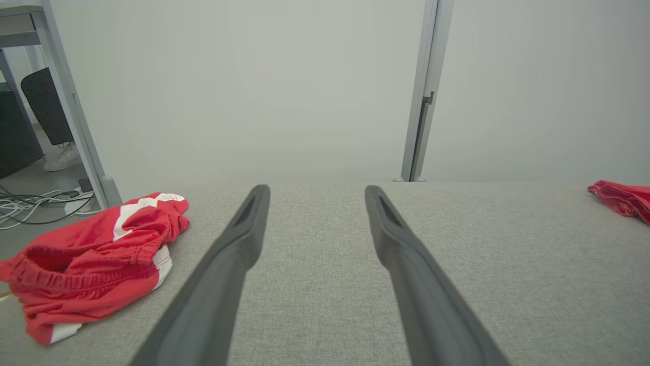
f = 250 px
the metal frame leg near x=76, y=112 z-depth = 29 inches.
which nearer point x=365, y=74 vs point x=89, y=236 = Point x=89, y=236.
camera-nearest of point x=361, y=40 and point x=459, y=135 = Point x=361, y=40.
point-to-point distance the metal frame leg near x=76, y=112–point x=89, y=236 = 29 inches.
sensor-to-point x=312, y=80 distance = 27 inches.
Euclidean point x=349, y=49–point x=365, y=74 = 3 inches.
